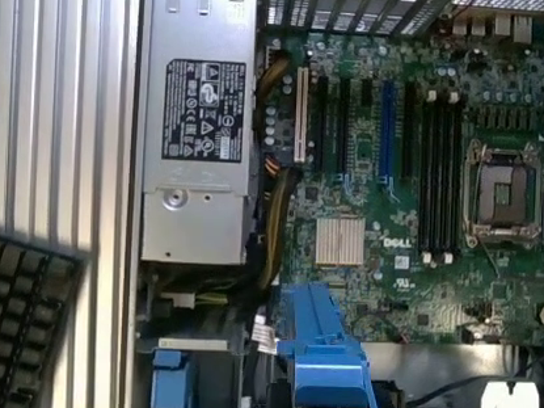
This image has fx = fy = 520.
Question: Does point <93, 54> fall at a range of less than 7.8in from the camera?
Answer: no

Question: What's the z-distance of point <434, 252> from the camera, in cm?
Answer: around 48.0cm

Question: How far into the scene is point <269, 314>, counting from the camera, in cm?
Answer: around 43.0cm

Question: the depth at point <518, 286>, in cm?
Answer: around 48.7cm

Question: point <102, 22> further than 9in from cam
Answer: yes

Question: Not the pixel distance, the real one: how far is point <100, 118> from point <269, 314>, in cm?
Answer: around 24.4cm

